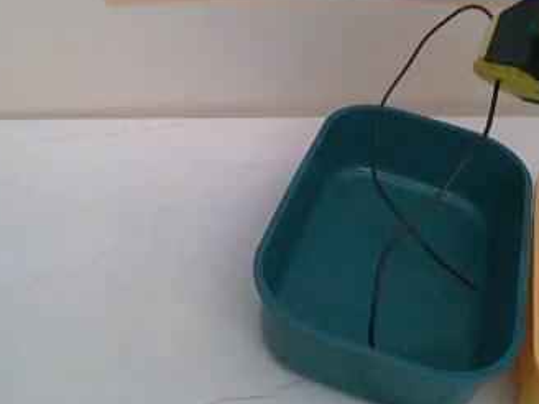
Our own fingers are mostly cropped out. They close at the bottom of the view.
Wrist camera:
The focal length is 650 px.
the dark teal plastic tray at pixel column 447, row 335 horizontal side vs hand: right
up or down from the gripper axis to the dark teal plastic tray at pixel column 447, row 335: down
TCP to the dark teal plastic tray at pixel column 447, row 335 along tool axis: 0.274 m
